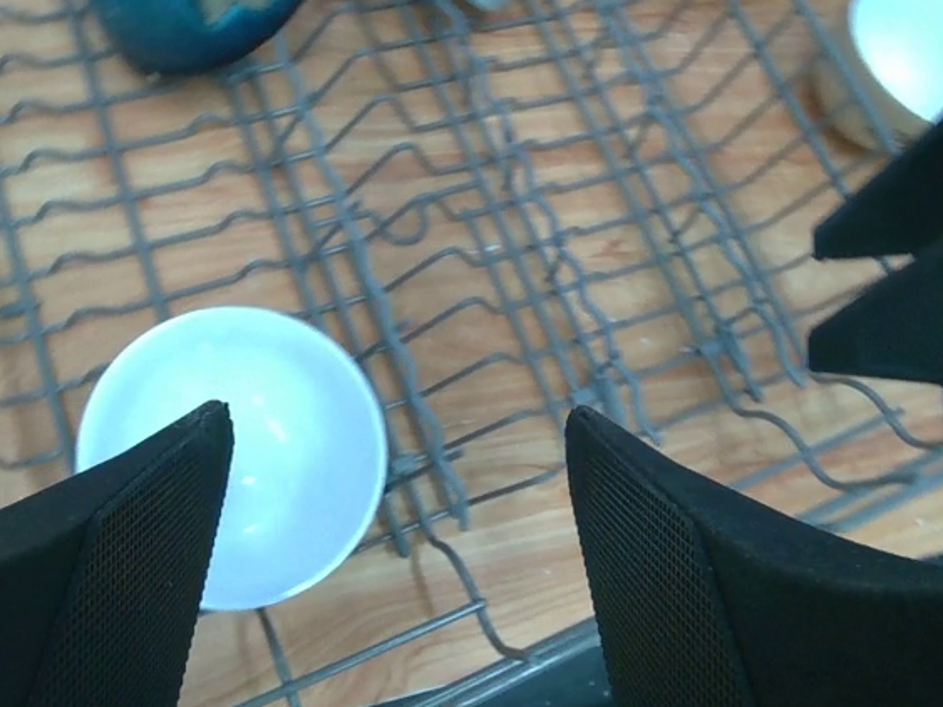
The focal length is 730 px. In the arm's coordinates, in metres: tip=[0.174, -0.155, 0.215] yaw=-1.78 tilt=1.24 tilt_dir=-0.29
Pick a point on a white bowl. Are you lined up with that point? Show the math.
White bowl: at (240, 356)
Spot straight below the gripper: (312, 511)
Error right in the picture ≈ -0.034 m
Error up in the picture ≈ 0.061 m
Picture right, in the arm's axes = (cos(yaw), sin(yaw)) = (cos(-1.78), sin(-1.78)) = (-0.208, -0.978)
Picture up, in the arm's axes = (-sin(yaw), cos(yaw)) = (0.978, -0.208)
Move = error right × picture right + error up × picture up = -0.034 × (-0.208, -0.978) + 0.061 × (0.978, -0.208) = (0.067, 0.021) m
Goal = tip + move = (0.174, -0.155) + (0.067, 0.021) = (0.241, -0.134) m
Distance to move = √(0.067² + 0.021²) = 0.070 m
Lined up (within 0.02 m)? 0.070 ≥ 0.02, so no
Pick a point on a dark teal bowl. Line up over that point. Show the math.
Dark teal bowl: at (164, 39)
Spot straight below the gripper: (312, 511)
Error right in the picture ≈ -0.082 m
Error up in the picture ≈ 0.204 m
Picture right, in the arm's axes = (cos(yaw), sin(yaw)) = (cos(-1.78), sin(-1.78)) = (-0.208, -0.978)
Picture up, in the arm's axes = (-sin(yaw), cos(yaw)) = (0.978, -0.208)
Move = error right × picture right + error up × picture up = -0.082 × (-0.208, -0.978) + 0.204 × (0.978, -0.208) = (0.217, 0.038) m
Goal = tip + move = (0.174, -0.155) + (0.217, 0.038) = (0.391, -0.117) m
Distance to move = √(0.217² + 0.038²) = 0.220 m
Lined up before moving (within 0.02 m)? 0.220 ≥ 0.02, so no
